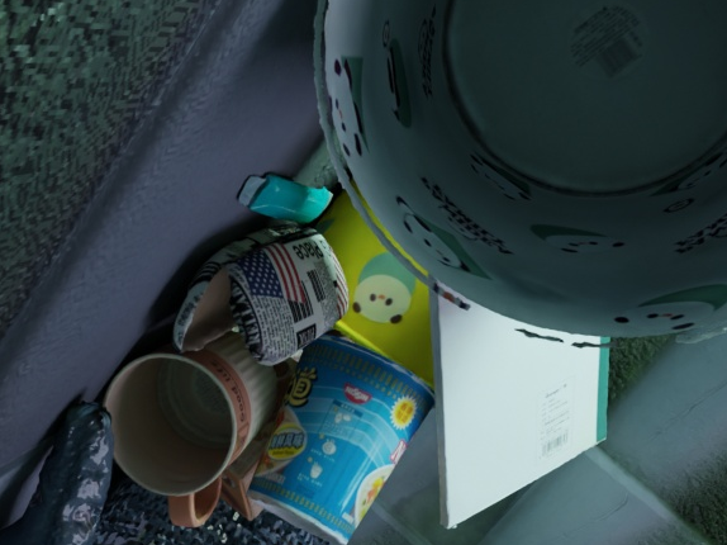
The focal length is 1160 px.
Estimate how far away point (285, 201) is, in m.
0.69
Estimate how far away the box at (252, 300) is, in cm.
68.7
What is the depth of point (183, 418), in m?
0.68
